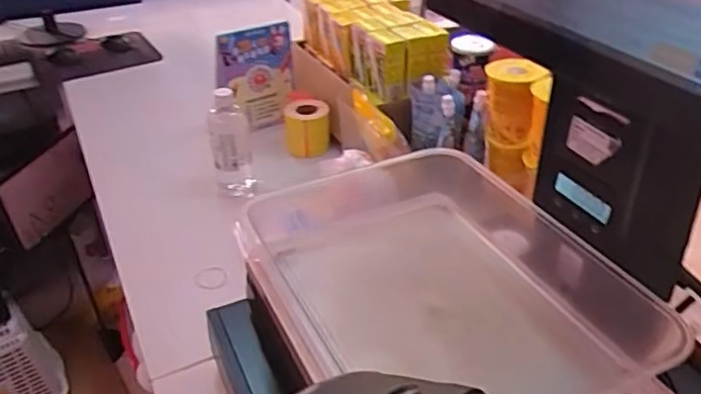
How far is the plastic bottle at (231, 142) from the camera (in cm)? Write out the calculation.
Edge pixels: (223, 87), (237, 196)
Physical size ≈ 18.5 cm
Size in the image = √((237 − 223)² + (196 − 87)²) = 110 px
Focal length ≈ 610 px
Depth = focal length × physical size / size in the image = 610 × 18.5 / 110 = 102.6 cm
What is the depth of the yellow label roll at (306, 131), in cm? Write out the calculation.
Edge pixels: (306, 98), (306, 158)
Physical size ≈ 11.3 cm
Size in the image = 158 − 98 = 60 px
Depth = focal length × physical size / size in the image = 610 × 11.3 / 60 = 114.9 cm
